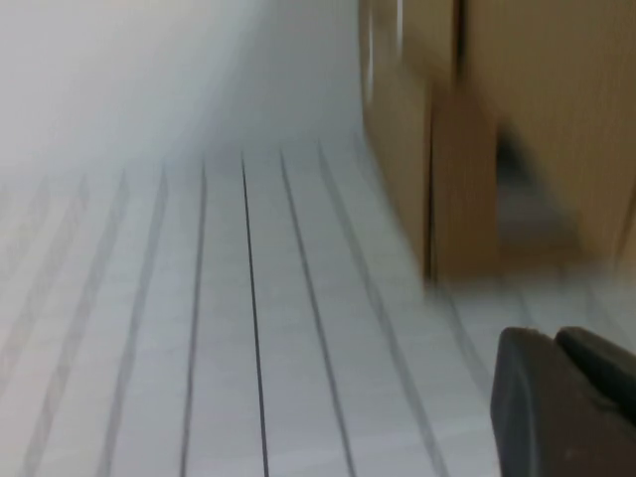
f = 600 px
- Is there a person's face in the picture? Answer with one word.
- No
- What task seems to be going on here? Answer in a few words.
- No clear task visible
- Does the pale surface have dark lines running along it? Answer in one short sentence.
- Yes, several dark lines run along the pale surface.
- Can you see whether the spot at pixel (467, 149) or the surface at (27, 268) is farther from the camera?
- The surface at (27, 268)
